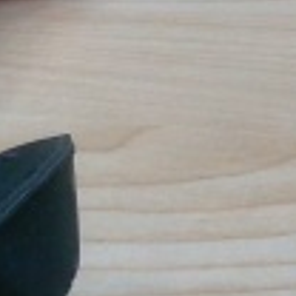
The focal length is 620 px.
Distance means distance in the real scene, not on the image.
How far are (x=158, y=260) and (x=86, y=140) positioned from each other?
0.051 m

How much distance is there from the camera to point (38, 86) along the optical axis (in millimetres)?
215

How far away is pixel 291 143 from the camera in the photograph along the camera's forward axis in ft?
0.623

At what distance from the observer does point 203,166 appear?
18.3 cm

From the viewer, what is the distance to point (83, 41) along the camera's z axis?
0.237 m

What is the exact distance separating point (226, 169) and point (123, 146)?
0.106 feet

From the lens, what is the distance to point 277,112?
0.201m

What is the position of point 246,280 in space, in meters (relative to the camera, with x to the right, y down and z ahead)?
(0.025, 0.033, 0.152)

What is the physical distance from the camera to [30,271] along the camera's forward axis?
0.082 m

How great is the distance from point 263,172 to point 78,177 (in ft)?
0.174

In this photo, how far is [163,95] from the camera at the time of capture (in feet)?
0.690

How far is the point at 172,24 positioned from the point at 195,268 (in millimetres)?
119

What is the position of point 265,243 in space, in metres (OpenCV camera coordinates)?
(0.031, 0.025, 0.161)

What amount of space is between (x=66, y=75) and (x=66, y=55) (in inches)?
0.52

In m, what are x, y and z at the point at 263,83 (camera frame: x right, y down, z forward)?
(0.041, -0.022, 0.213)

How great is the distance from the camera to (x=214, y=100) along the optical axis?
208mm

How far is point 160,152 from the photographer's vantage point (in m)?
0.189
